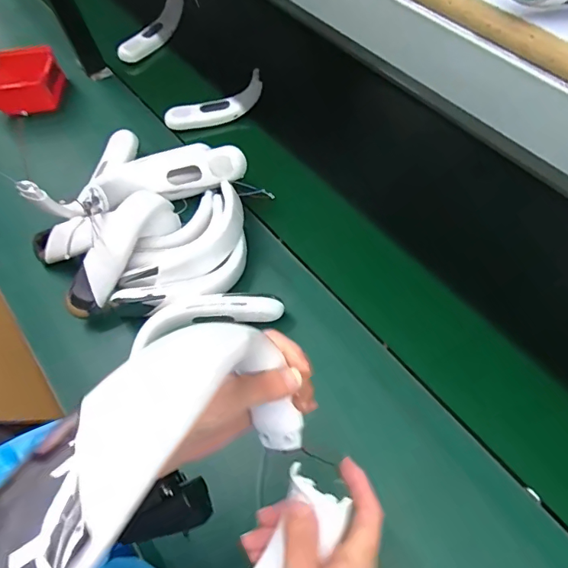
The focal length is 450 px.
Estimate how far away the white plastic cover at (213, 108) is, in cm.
86.5
